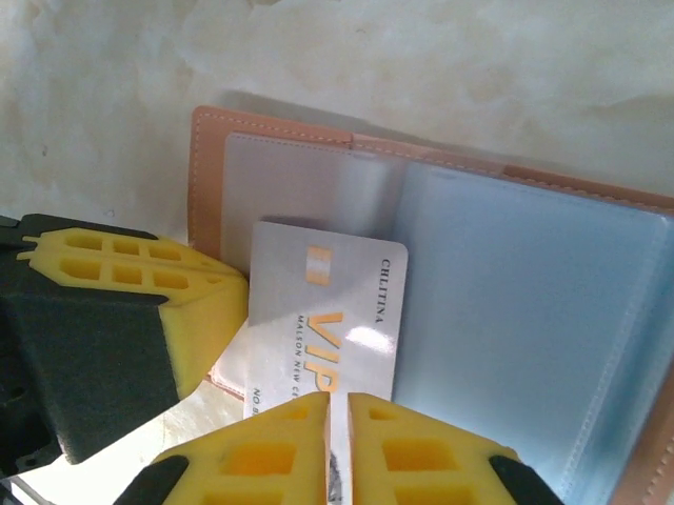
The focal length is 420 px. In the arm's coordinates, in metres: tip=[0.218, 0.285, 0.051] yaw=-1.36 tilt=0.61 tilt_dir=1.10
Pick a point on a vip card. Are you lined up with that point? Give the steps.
Vip card: at (326, 305)
Going straight down, the gripper lands at: (384, 374)
Error right in the image ≈ -0.018 m
Error up in the image ≈ 0.019 m
Image right, in the arm's axes = (cos(yaw), sin(yaw)) = (cos(-1.36), sin(-1.36)) = (0.209, -0.978)
Image up, in the arm's axes = (-sin(yaw), cos(yaw)) = (0.978, 0.209)
Move = error right · image right + error up · image up = -0.018 · (0.209, -0.978) + 0.019 · (0.978, 0.209) = (0.015, 0.022) m
Goal = tip + move = (0.218, 0.285) + (0.015, 0.022) = (0.233, 0.307) m
Length of the move = √(0.015² + 0.022²) = 0.027 m
Lined up (within 0.02 m)? 0.027 ≥ 0.02, so no
